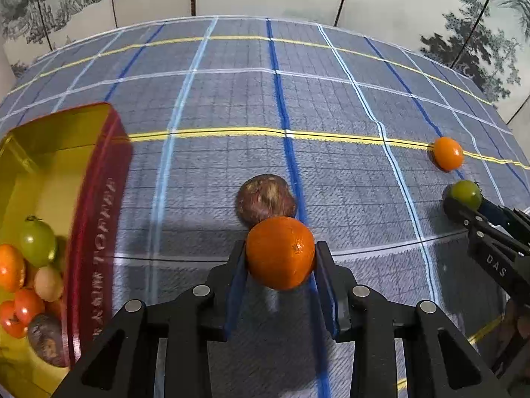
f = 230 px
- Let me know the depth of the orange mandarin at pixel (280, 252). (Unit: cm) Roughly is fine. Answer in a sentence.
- The orange mandarin at pixel (280, 252) appears at a camera distance of 10 cm.
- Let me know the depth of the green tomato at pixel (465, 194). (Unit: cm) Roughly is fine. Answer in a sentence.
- The green tomato at pixel (465, 194) appears at a camera distance of 17 cm.
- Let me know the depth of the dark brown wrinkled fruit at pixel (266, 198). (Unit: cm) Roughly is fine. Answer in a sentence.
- The dark brown wrinkled fruit at pixel (266, 198) appears at a camera distance of 14 cm.
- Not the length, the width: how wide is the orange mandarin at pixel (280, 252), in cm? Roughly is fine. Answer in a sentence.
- The width of the orange mandarin at pixel (280, 252) is 3 cm.
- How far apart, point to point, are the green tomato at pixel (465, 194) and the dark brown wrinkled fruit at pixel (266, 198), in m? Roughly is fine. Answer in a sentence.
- The real-world distance between the green tomato at pixel (465, 194) and the dark brown wrinkled fruit at pixel (266, 198) is approximately 0.19 m.
